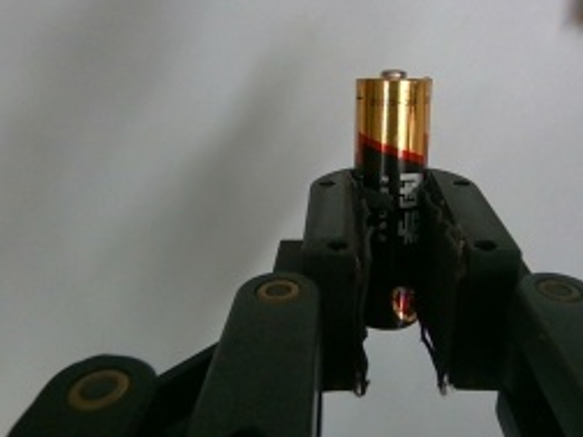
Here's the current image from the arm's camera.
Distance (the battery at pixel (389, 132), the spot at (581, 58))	12 centimeters
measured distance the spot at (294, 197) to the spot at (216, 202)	3 centimeters
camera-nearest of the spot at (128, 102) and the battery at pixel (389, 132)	the battery at pixel (389, 132)
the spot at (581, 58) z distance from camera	16 centimeters
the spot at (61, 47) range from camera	17 centimeters
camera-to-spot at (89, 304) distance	19 centimeters
